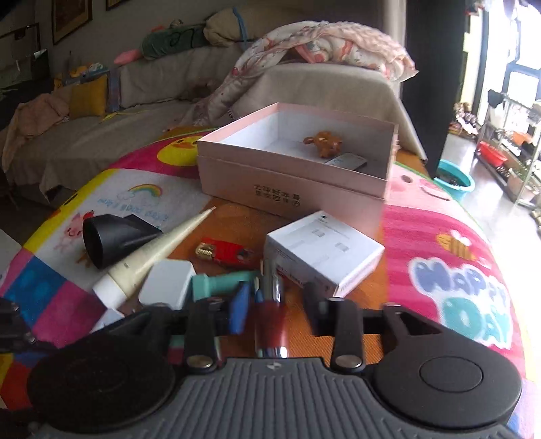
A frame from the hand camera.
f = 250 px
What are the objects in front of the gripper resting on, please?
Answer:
A table with a colorful patterned cloth
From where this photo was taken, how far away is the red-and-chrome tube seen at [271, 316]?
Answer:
14.9 centimetres
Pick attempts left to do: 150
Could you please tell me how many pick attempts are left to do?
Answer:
There are 150 pick attempts left to do.
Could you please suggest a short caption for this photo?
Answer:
Gripper over a cluttered, colorful table
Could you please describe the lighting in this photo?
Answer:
The scene is brightly lit, with strong daylight coming in on the right side.
